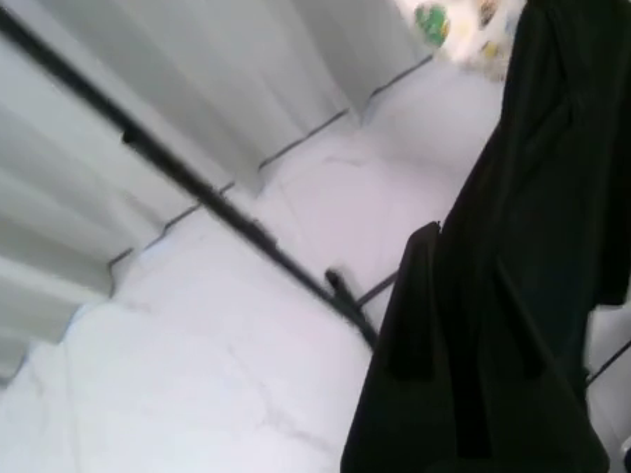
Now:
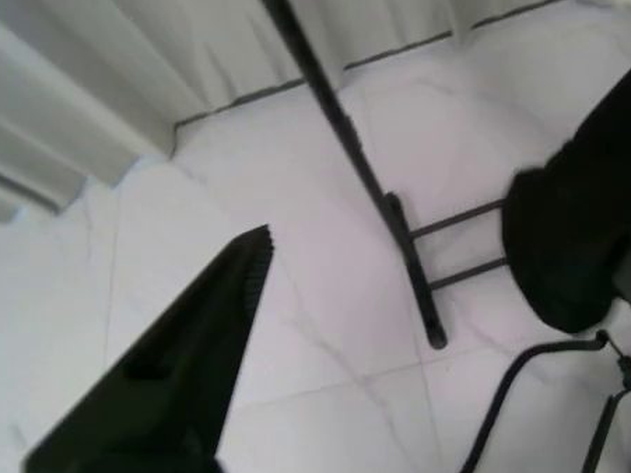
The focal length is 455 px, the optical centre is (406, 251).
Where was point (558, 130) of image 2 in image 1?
[464, 170]
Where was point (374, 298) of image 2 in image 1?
[340, 374]
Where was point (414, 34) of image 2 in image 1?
[313, 121]
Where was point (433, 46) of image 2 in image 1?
[332, 127]
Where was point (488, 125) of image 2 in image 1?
[401, 182]
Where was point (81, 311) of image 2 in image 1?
out of view
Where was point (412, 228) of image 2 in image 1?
[356, 298]
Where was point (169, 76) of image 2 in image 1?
[91, 220]
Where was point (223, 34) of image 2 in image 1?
[133, 169]
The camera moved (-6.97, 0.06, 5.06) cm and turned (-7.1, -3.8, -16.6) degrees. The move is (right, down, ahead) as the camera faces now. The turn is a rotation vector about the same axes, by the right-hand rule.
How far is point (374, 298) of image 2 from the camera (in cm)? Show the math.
Same point in image 1: (340, 374)
Lens distortion: small
Without the rotation = (340, 374) rotated by (7.1, 3.8, 16.6) degrees = (348, 296)
Disparity in x = 348 - 374 = -26 px
Pixels from centre = 348 - 406 = -58 px
Depth = (focal length · move right - pixels from centre · move ahead) / disparity = (455 · (-6.97) - (-58) · 5.06) / (-26) = (-3171.35 - (-293.48)) / (-26) = -2877.87 / (-26) = 110.7 cm
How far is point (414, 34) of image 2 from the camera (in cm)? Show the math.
Same point in image 1: (313, 121)
Lens distortion: small
Without the rotation = (313, 121) rotated by (7.1, 3.8, 16.6) degrees = (391, 42)
Disparity in x = 391 - 414 = -23 px
Pixels from centre = 391 - 406 = -15 px
Depth = (focal length · move right - pixels from centre · move ahead) / disparity = (455 · (-6.97) - (-15) · 5.06) / (-23) = (-3171.35 - (-75.9)) / (-23) = -3095.45 / (-23) = 134.6 cm
